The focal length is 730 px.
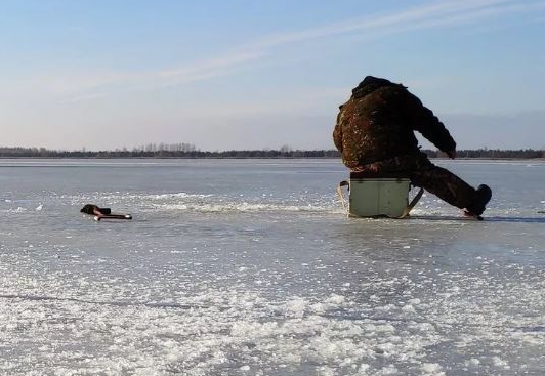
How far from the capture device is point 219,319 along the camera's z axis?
3.93 metres

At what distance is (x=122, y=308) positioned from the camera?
13.8ft

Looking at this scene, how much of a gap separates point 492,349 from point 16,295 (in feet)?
9.56

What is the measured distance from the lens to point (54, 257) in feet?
20.6

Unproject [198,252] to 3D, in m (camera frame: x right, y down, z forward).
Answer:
(-0.67, 0.58, 6.61)

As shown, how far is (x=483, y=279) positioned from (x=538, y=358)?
6.70 ft

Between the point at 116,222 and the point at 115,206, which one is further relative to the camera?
the point at 115,206

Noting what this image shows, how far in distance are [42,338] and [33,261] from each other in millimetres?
2635

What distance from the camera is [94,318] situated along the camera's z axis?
3.99 m

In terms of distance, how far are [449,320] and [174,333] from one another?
1.45 meters

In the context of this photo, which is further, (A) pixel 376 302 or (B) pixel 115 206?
(B) pixel 115 206

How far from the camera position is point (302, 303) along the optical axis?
4.33 m

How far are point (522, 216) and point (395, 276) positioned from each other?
5.78 metres

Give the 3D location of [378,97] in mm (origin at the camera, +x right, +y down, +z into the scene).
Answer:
(1476, -1255, 10138)

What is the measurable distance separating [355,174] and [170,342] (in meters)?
7.04

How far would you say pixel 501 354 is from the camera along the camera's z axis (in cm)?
323

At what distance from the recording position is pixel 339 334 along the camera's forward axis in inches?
142

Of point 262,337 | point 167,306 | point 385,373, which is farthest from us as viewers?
point 167,306

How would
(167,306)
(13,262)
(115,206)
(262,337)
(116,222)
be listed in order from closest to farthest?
(262,337) → (167,306) → (13,262) → (116,222) → (115,206)

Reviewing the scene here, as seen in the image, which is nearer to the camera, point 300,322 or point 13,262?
point 300,322

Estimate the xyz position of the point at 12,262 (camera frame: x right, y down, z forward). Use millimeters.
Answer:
(-2097, 604, 5997)

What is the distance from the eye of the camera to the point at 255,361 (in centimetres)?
318

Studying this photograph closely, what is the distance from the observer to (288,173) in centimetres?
3114
